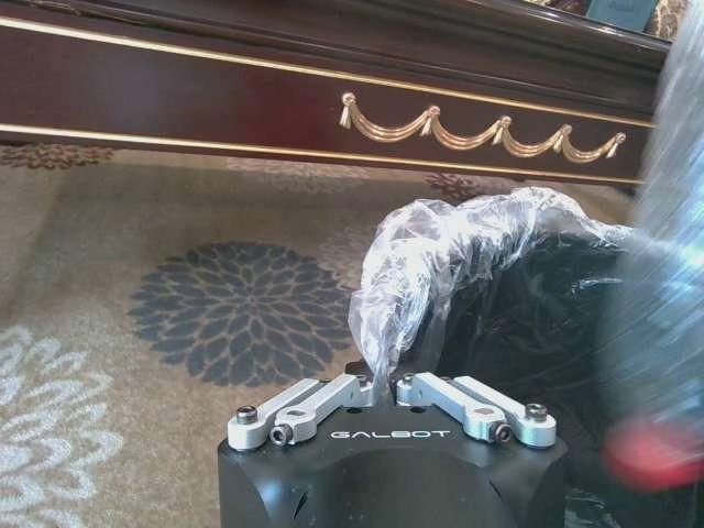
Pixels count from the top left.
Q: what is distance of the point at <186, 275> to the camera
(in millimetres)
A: 765
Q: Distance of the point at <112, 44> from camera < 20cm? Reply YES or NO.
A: NO
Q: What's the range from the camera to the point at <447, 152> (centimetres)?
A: 56.2
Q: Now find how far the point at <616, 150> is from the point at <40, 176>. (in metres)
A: 1.099
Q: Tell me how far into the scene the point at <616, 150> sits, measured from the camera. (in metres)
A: 0.648
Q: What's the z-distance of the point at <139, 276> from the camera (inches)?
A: 28.9
